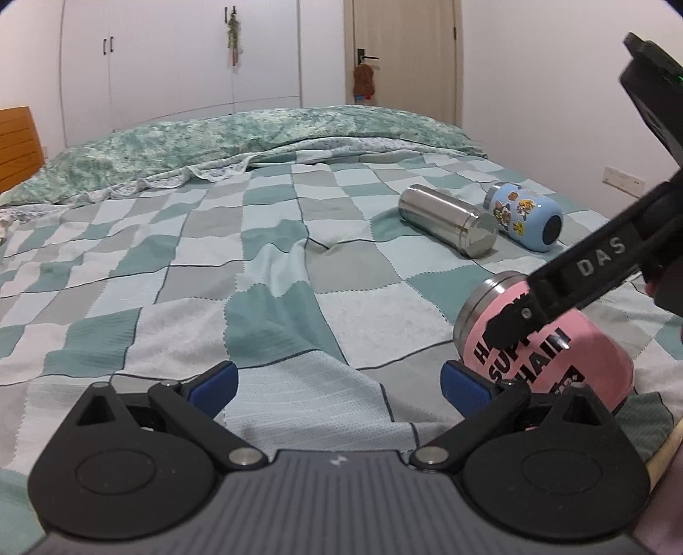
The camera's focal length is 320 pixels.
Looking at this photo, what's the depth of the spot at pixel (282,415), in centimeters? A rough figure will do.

Around 17 centimeters.

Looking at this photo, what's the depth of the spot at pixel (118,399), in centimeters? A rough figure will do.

Around 7 centimeters.

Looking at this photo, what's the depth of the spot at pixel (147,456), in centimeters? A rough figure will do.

Around 5 centimeters.

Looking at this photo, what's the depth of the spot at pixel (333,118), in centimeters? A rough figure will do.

Around 90 centimeters.

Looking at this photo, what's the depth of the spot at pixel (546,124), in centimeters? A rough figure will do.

Around 143 centimeters.

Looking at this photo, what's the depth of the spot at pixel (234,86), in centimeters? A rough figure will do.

Around 166 centimeters.

